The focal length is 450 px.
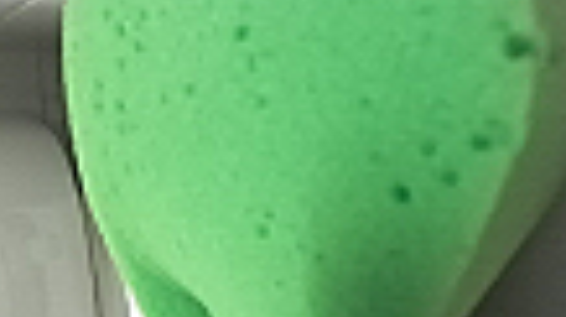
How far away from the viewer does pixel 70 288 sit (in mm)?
352

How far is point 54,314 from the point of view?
1.126ft

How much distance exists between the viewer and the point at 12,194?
33.1cm

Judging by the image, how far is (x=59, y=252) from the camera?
1.144 ft

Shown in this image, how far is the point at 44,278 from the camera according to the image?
339 millimetres

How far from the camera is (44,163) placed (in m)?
0.353

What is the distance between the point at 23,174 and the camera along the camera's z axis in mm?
340

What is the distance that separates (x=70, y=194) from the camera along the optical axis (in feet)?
1.180
